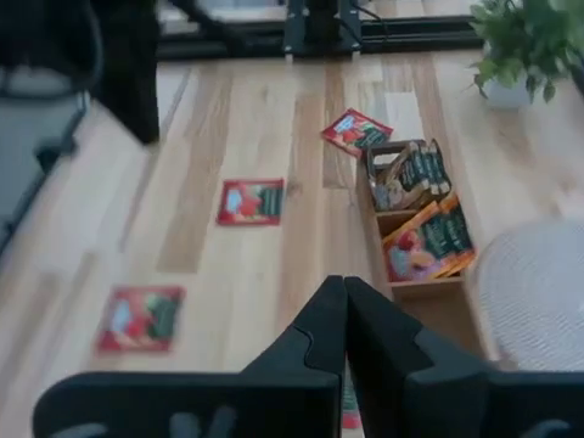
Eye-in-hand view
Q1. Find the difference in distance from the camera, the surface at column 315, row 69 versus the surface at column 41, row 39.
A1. Approximately 40.4 cm

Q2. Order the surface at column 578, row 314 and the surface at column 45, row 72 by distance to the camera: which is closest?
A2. The surface at column 45, row 72

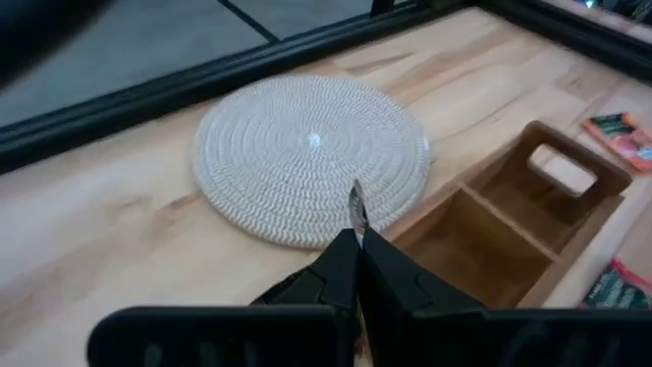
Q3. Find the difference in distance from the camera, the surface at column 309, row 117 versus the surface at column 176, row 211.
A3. Approximately 6.6 cm

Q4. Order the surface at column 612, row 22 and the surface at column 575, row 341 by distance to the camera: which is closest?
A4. The surface at column 575, row 341

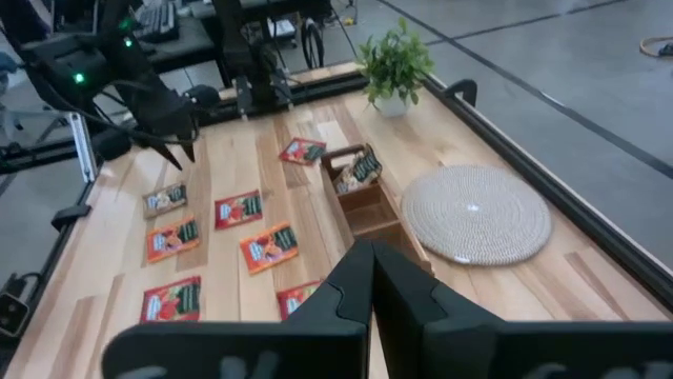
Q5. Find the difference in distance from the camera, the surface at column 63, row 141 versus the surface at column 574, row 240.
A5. Approximately 33.8 cm

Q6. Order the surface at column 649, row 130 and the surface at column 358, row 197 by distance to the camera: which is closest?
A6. The surface at column 358, row 197

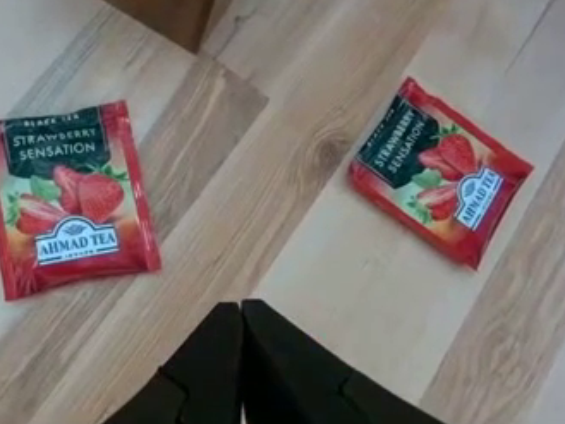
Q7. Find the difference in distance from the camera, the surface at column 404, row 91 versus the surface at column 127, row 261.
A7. Approximately 6.1 cm

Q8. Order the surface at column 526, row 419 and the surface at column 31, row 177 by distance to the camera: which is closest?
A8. The surface at column 31, row 177

